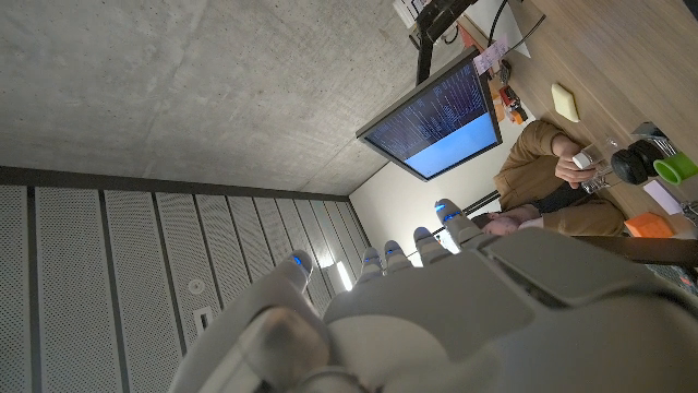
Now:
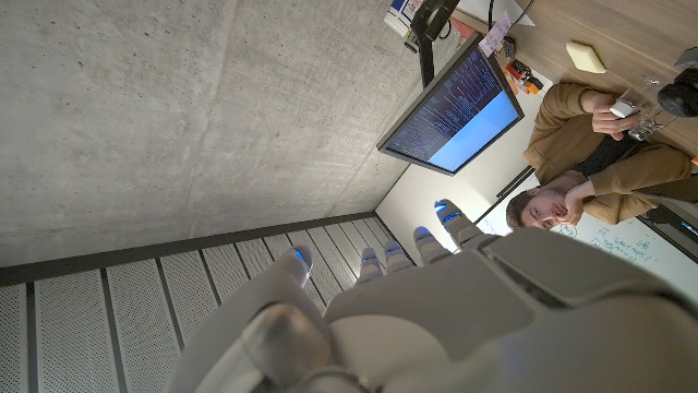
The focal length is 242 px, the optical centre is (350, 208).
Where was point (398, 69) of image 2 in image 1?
[399, 60]
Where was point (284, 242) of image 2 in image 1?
[248, 206]
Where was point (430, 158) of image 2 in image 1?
[407, 159]
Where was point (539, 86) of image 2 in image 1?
[523, 118]
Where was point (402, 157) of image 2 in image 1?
[379, 151]
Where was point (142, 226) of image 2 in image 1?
[87, 151]
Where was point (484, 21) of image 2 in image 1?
[487, 37]
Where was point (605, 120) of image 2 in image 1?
[567, 168]
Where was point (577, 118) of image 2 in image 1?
[546, 157]
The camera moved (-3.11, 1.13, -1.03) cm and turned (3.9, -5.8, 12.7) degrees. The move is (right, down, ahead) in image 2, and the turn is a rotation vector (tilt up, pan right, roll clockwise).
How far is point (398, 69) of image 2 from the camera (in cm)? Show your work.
Match in image 1: (399, 60)
Lens distortion: small, but non-square pixels can throw off triangulation
Depth by eye: about 146.7 cm
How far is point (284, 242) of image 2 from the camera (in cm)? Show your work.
Match in image 1: (248, 206)
Lens distortion: small
Corrected for the turn = (248, 206) rotated by (-3.9, 5.8, -12.7) degrees = (279, 241)
Parallax in x = 279 - 284 = -5 px, too small to triangulate
Depth by eye: about 174.9 cm
